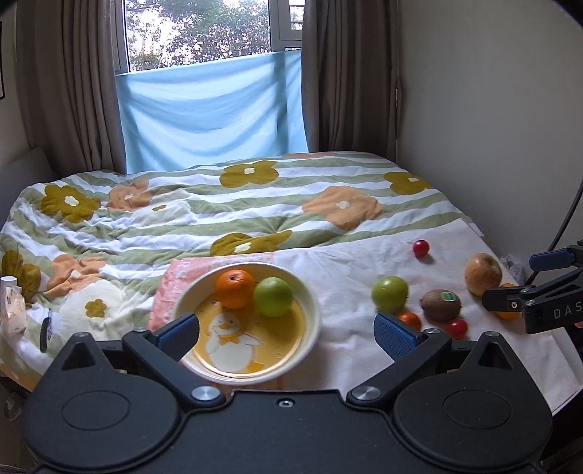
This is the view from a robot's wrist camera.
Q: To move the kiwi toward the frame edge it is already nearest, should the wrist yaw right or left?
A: left
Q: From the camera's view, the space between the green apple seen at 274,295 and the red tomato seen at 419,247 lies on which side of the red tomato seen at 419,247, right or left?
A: left
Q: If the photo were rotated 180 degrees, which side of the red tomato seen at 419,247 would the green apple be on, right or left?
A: right
